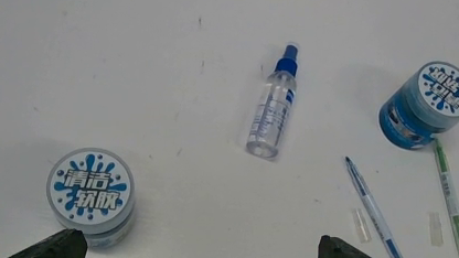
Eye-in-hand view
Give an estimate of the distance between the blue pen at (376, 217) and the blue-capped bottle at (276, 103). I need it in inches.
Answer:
5.9 inches
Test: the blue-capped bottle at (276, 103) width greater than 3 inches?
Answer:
no
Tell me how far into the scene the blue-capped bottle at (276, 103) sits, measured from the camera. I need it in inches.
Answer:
16.4 inches
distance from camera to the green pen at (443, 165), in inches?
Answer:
18.1 inches
